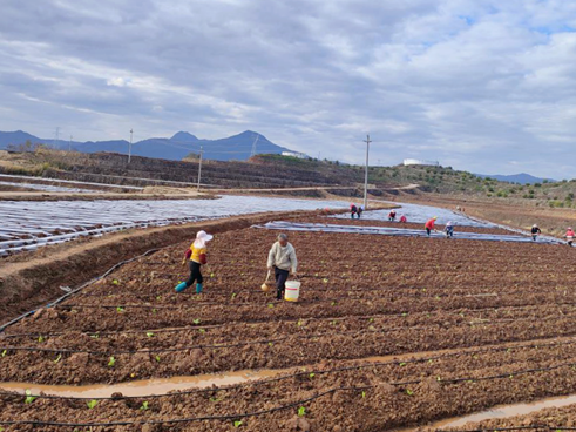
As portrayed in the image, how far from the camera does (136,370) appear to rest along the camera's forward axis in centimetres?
673

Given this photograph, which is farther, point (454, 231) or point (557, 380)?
point (454, 231)

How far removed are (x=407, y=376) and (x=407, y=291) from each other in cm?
528

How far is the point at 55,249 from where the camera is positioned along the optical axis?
43.5ft

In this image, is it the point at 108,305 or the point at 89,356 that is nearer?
the point at 89,356

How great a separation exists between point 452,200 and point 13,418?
7872cm

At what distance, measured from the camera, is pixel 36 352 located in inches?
277

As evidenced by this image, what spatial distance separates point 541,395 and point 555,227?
35.3 metres

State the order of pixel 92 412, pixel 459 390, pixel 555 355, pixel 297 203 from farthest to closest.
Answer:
pixel 297 203
pixel 555 355
pixel 459 390
pixel 92 412

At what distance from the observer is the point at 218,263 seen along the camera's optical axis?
14.0 m

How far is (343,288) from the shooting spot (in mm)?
12051

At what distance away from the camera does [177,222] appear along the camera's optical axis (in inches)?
917

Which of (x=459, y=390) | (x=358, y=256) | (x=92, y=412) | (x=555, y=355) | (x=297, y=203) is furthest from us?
(x=297, y=203)

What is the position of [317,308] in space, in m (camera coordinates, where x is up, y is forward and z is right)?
(-1.89, 10.05, 0.61)

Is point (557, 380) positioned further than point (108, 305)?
No

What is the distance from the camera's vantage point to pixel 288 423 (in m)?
5.54

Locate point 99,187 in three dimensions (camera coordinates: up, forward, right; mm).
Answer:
(2690, 47236, -17644)

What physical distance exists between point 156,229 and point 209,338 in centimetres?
1210

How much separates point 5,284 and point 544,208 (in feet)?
192

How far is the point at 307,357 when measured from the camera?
296 inches

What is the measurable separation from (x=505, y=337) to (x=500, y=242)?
17.2 meters

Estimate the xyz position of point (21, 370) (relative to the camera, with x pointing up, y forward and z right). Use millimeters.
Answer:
(-1993, 6561, -3428)

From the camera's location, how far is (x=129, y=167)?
6680cm
